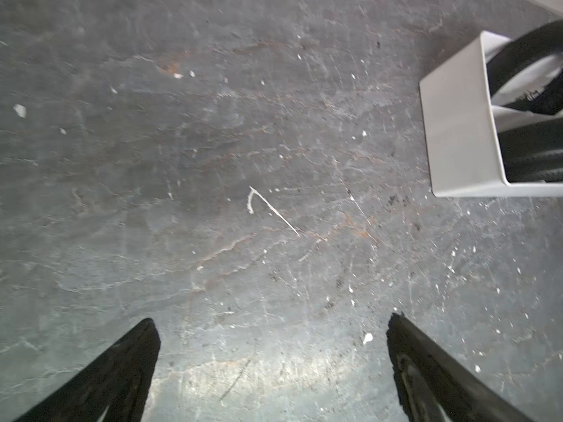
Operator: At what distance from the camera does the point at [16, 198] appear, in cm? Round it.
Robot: 18 centimeters.
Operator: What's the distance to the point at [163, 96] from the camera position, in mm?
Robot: 220 millimeters.
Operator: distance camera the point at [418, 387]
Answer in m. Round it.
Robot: 0.08 meters.
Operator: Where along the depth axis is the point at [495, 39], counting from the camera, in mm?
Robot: 264 millimeters.
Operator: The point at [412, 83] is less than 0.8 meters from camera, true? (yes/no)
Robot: Yes.
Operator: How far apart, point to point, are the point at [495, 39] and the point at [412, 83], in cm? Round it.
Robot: 8 centimeters.
